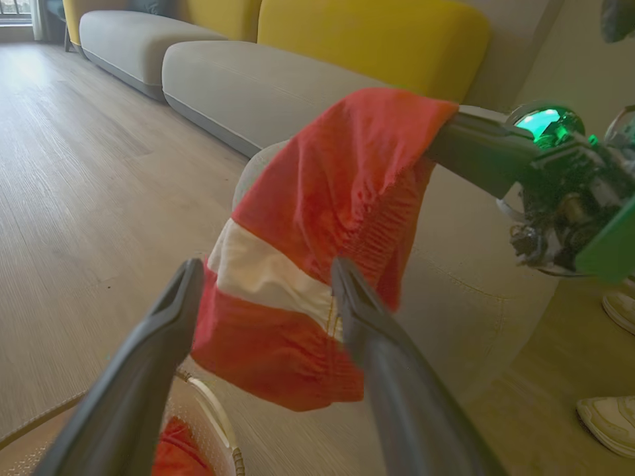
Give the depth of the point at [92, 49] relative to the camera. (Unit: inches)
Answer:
I'd say 78.0in.
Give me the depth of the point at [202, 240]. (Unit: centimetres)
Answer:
Maybe 91.9cm.
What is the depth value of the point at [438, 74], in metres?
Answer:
Depth: 1.424m.
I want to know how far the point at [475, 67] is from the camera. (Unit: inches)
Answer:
It's roughly 61.6in from the lens.
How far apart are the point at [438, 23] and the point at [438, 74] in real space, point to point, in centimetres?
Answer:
roughly 19.4cm
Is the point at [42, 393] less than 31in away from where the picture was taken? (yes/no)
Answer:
Yes.
